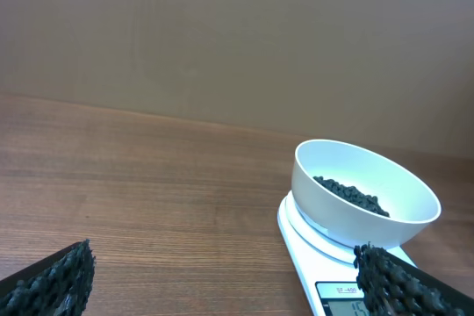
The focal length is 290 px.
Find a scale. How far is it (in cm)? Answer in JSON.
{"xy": [322, 257], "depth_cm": 31.1}
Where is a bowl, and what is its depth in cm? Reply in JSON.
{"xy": [332, 159], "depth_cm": 40.9}
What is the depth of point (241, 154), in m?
0.530
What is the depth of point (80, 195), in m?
0.345
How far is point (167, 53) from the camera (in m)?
0.542
